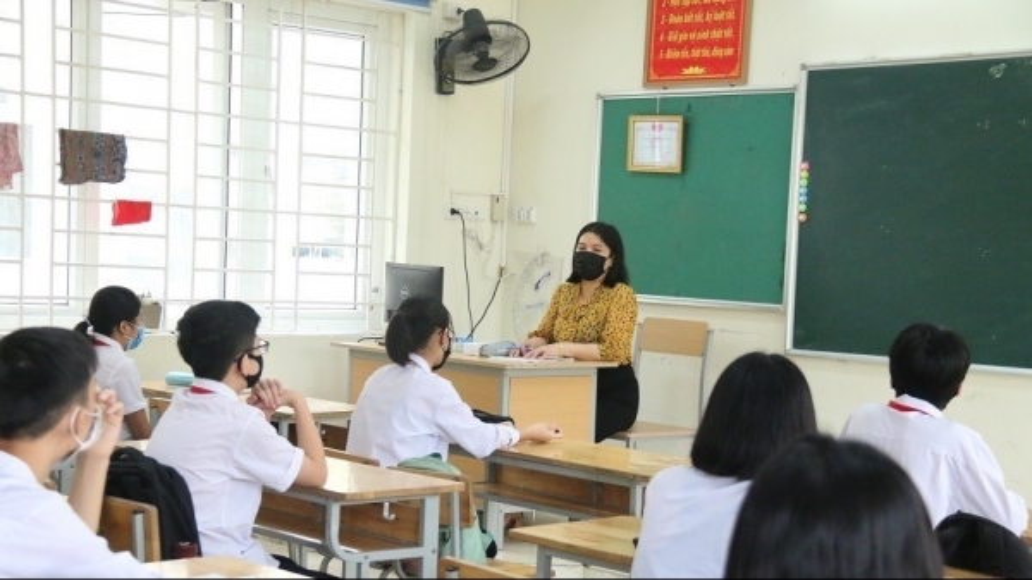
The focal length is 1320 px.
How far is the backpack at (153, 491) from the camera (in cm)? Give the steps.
Edge pixels: (113, 452), (200, 553)
Actual size ≈ 30.2 cm
Apparent size = √((200 − 113)² + (553 − 452)²) = 133 px
Depth = focal length × actual size ÷ apparent size = 1320 × 30.2 ÷ 133 = 299.7 cm
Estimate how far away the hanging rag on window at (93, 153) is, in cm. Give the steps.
Edge pixels: (59, 156), (127, 156)
Actual size ≈ 33.3 cm
Apparent size = 127 − 59 = 68 px
Depth = focal length × actual size ÷ apparent size = 1320 × 33.3 ÷ 68 = 646.4 cm
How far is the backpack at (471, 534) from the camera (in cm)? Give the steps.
Edge pixels: (423, 456), (478, 563)
Actual size ≈ 35.7 cm
Apparent size = √((478 − 423)² + (563 − 456)²) = 120 px
Depth = focal length × actual size ÷ apparent size = 1320 × 35.7 ÷ 120 = 392.7 cm
